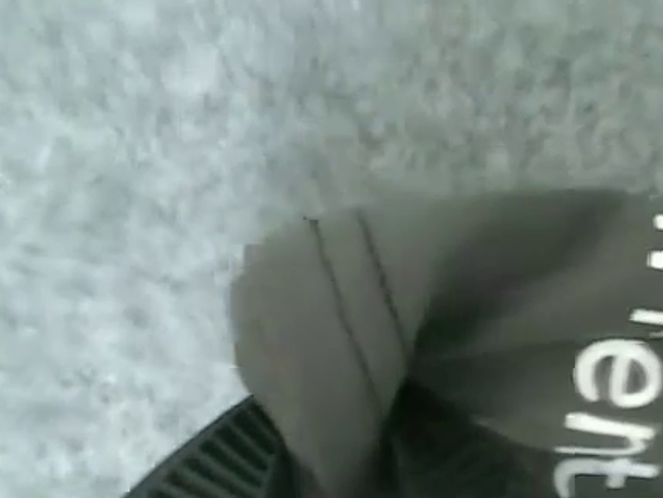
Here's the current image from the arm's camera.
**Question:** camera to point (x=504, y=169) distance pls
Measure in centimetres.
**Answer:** 11.1 centimetres.

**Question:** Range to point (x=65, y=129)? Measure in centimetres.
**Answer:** 11.2 centimetres.

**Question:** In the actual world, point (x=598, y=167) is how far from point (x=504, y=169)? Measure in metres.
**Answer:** 0.015 metres.

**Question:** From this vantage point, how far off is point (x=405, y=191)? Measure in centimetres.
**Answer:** 11.2 centimetres.

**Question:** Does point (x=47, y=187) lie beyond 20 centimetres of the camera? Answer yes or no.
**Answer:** No.

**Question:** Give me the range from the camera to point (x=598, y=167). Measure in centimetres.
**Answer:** 11.0 centimetres.

